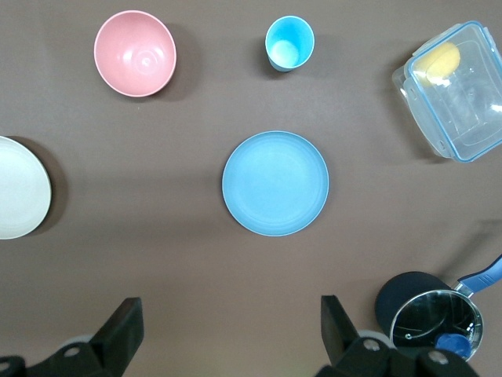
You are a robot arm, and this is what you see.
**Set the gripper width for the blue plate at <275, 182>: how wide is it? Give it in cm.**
20.5 centimetres

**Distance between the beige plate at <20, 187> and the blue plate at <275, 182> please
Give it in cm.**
48.0 centimetres

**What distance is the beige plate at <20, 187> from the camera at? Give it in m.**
0.564 metres

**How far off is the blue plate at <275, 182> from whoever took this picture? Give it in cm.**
59.0 centimetres

